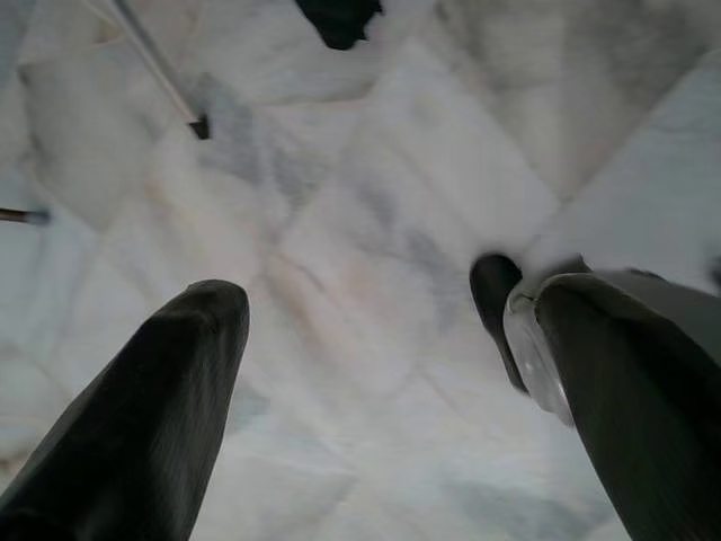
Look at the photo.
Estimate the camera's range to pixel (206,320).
7.6cm

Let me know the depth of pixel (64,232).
82.8cm

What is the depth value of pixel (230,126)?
69.3cm

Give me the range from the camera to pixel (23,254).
85.0cm

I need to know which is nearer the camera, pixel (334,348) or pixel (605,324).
pixel (605,324)

